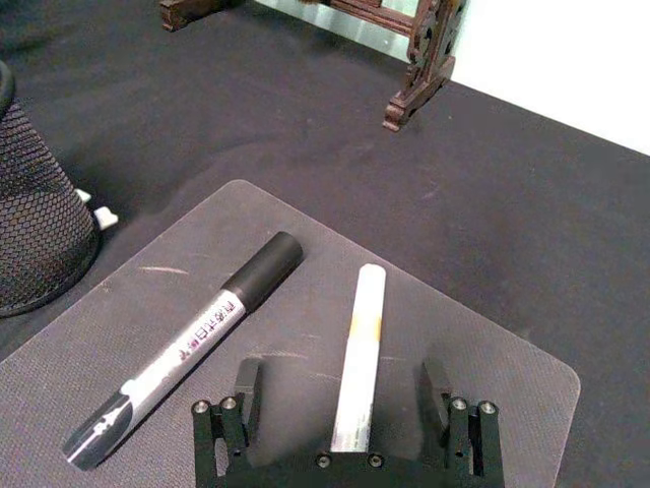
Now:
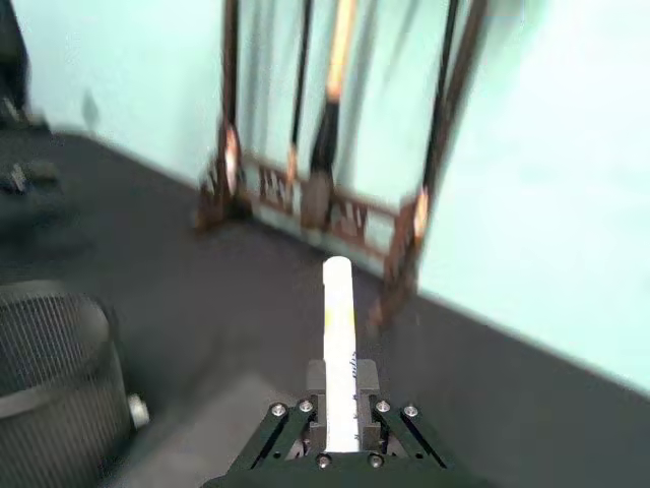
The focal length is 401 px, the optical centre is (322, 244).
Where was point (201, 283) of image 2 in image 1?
[179, 78]
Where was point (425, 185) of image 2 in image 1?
out of view
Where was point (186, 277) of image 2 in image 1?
[161, 72]
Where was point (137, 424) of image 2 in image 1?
[103, 225]
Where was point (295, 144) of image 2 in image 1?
out of view
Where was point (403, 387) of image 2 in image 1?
[424, 186]
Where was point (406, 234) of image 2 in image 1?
out of view
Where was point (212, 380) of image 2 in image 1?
[191, 182]
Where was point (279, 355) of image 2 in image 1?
[273, 153]
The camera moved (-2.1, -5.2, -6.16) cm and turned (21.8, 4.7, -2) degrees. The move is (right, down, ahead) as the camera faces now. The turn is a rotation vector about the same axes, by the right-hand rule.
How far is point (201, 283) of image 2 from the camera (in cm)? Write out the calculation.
Same point in image 1: (179, 78)
Lens distortion: small
Corrected for the turn = (179, 78) rotated by (-21.8, -4.7, 2) degrees = (157, 232)
Disparity in y = 232 - 283 = -51 px
Pixels from centre = 232 - 244 = -12 px
Depth = (focal length · move down - pixels from centre · move ahead) / disparity = (401 · (-5.2) - (-12) · (-6.16)) / (-51) = (-2085.2 - 73.92) / (-51) = -2159.12 / (-51) = 42.3 cm
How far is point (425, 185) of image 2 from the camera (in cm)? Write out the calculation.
Same point in image 1: out of view, so can't triangulate
Depth by eye ≈ 34.1 cm
